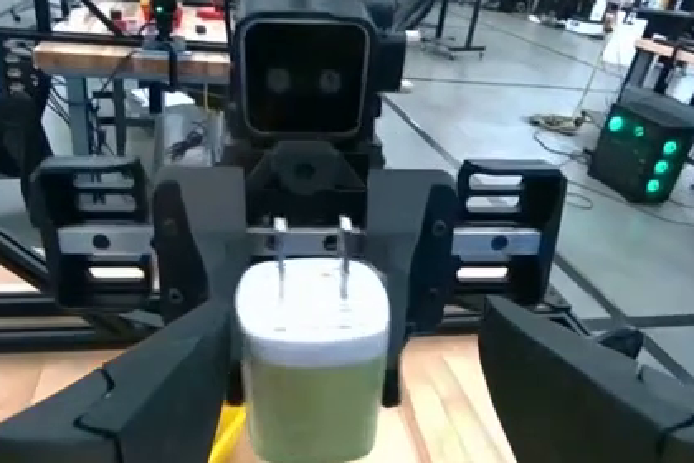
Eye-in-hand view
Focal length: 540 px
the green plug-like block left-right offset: 0.01 m left.
